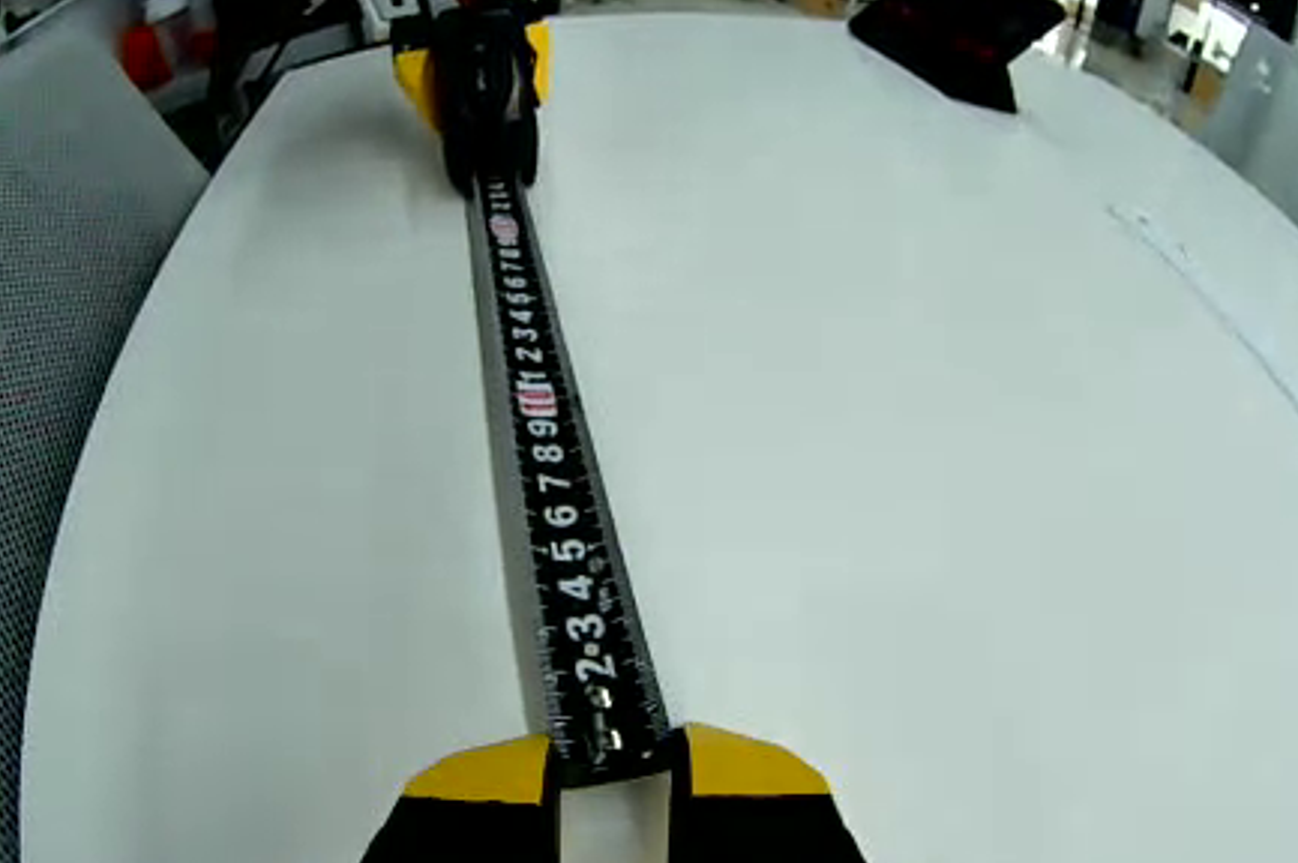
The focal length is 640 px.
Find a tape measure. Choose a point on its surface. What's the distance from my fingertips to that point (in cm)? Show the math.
Where the fingertips would meet: pixel (634, 708), depth ≈ 12.5 cm
Tape measure: pixel (592, 651), depth ≈ 12.6 cm
Forward = object depth − fingertip depth = 12.6 − 12.5 = 0.1 cm
Right of the fingertips ≈ -0.9 cm
Down from the fingertips ≈ -1.3 cm
Total distance = √(forward² + right² + down²) = √(0.1² + (-0.9)² + (-1.3)²) = 1.6 cm
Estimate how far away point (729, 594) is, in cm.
15.2
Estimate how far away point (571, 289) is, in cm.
22.6
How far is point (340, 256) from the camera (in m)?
0.241
